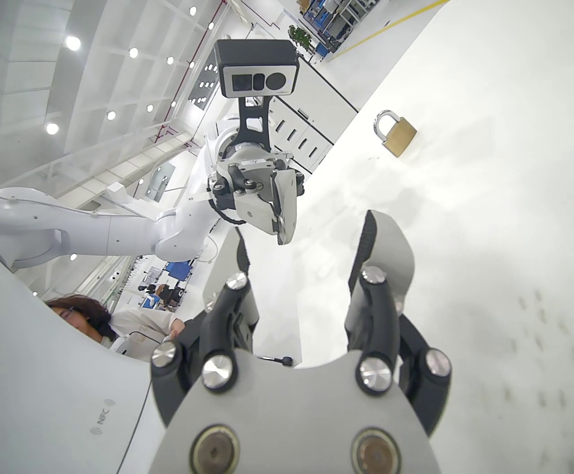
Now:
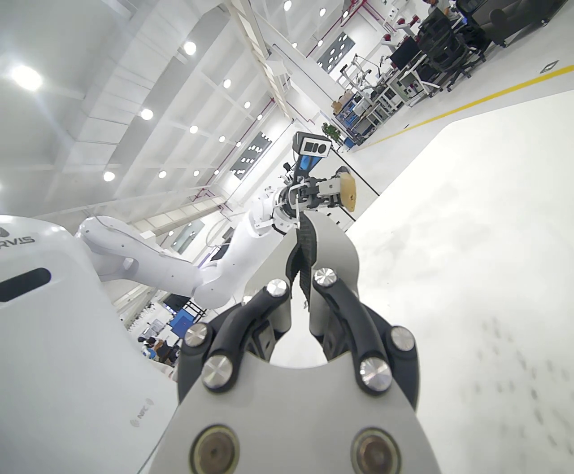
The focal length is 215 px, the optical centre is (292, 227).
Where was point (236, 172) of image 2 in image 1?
[196, 101]
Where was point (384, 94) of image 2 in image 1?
out of view
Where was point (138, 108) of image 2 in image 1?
[62, 38]
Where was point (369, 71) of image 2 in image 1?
out of view
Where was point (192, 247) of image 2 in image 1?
[168, 192]
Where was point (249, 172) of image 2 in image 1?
[211, 99]
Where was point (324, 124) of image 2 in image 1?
[291, 27]
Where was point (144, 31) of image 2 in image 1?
out of view
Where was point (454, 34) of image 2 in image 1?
out of view
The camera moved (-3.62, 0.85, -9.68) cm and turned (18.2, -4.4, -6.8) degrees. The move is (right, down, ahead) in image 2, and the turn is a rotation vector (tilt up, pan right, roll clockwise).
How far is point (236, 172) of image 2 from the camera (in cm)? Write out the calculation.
Same point in image 1: (196, 101)
Lens distortion: small
Without the rotation = (196, 101) rotated by (-18.2, 4.4, 6.8) degrees = (235, 175)
Shift in y = 175 - 172 = 3 px, too small to triangulate
Estimated depth: about 583.8 cm
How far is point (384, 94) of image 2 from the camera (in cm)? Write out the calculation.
Same point in image 1: out of view, so can't triangulate
Estimated depth: about 511.0 cm
